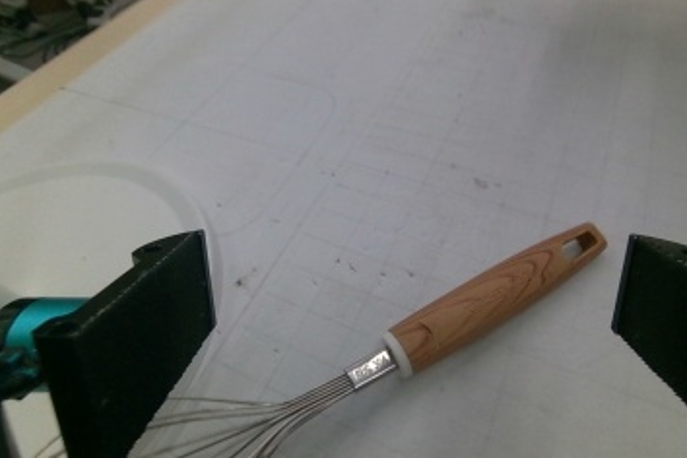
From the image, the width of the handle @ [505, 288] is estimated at 23 millimetres.
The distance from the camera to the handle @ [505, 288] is 188 millimetres.
